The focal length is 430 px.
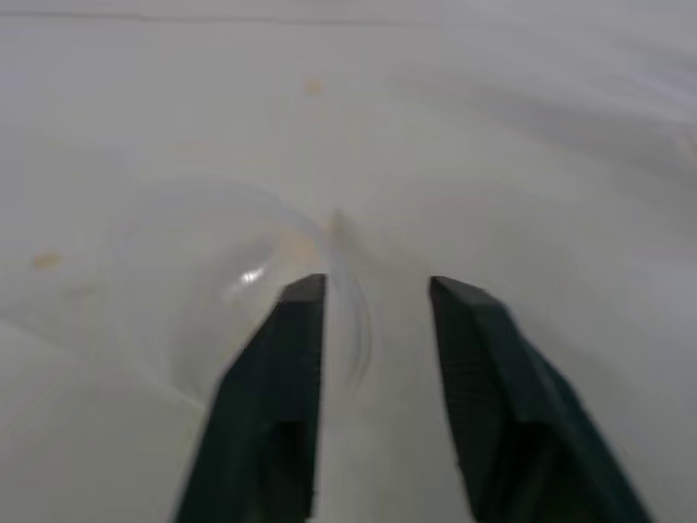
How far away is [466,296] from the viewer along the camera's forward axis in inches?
3.23

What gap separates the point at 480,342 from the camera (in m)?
0.07

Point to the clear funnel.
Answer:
[217,289]

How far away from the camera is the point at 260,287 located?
0.465 ft

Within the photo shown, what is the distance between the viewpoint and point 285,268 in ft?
0.48

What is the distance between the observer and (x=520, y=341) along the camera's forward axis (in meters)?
0.07

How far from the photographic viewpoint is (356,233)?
0.537 ft

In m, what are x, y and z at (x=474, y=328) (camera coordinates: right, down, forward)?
(0.022, 0.011, 0.073)

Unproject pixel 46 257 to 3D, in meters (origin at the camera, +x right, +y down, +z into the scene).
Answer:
(-0.094, -0.002, 0.133)

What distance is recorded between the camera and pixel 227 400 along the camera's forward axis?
0.221 ft

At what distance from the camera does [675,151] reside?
25.1 centimetres
